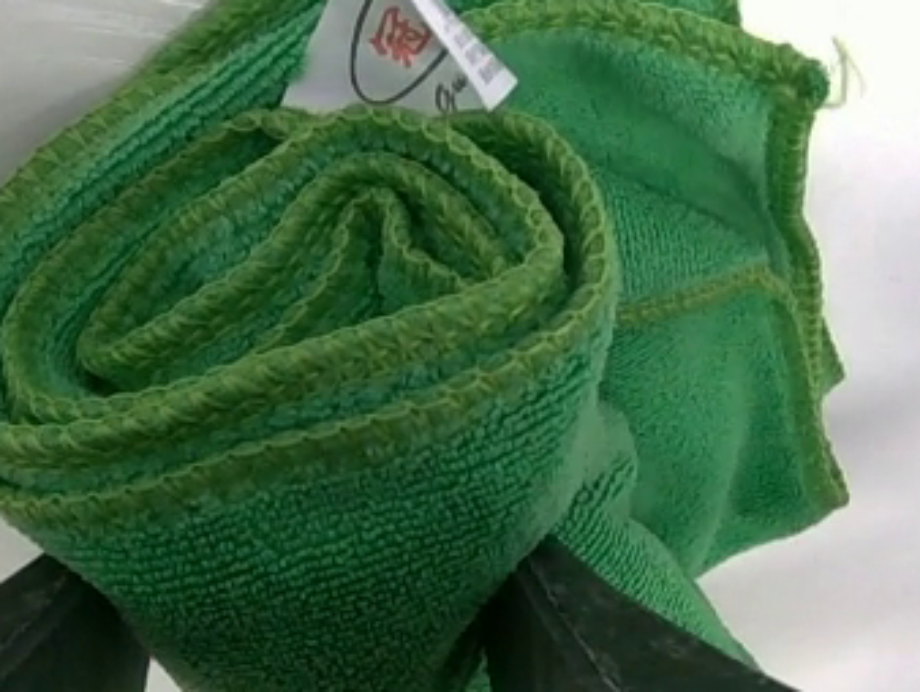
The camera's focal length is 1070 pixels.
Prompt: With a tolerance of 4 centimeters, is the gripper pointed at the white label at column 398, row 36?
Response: No

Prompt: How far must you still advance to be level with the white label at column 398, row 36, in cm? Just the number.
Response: 3.3

